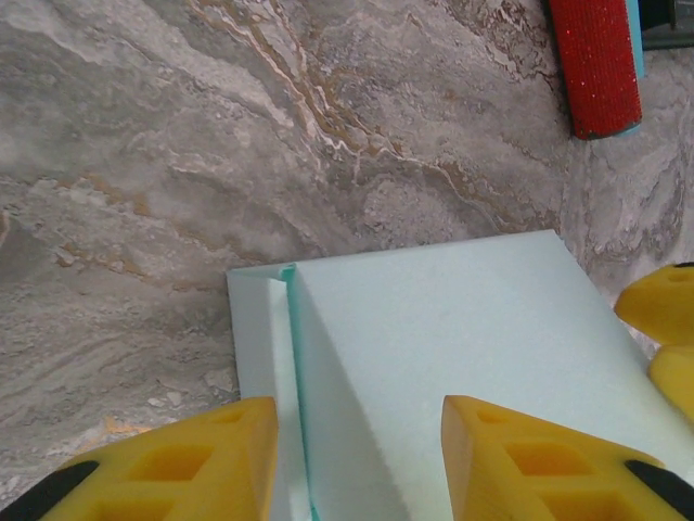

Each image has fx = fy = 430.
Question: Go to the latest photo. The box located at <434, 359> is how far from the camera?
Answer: Roughly 12.4 cm.

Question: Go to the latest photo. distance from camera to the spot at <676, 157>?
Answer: Roughly 41.2 cm.

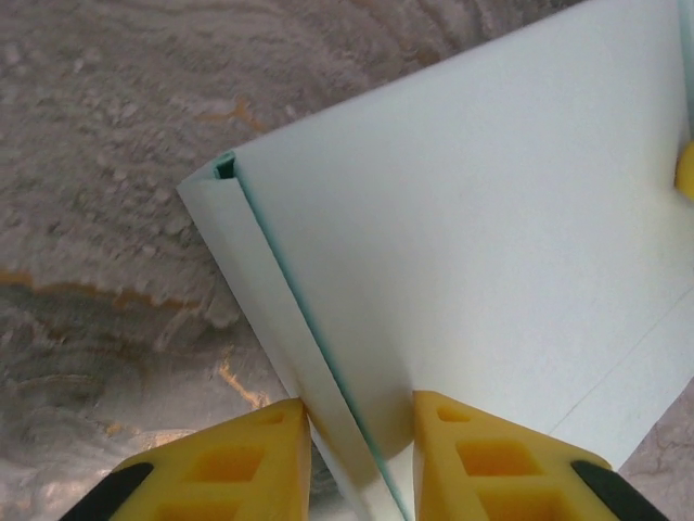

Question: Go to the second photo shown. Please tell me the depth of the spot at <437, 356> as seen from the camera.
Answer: Roughly 9.3 cm.

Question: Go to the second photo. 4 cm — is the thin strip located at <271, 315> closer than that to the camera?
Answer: Nope.

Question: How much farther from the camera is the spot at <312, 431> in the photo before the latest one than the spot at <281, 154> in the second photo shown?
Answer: 4.6 cm.

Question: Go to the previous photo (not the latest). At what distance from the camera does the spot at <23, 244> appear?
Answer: Roughly 11.6 cm.

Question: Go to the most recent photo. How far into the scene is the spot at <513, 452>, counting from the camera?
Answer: Roughly 6.9 cm.

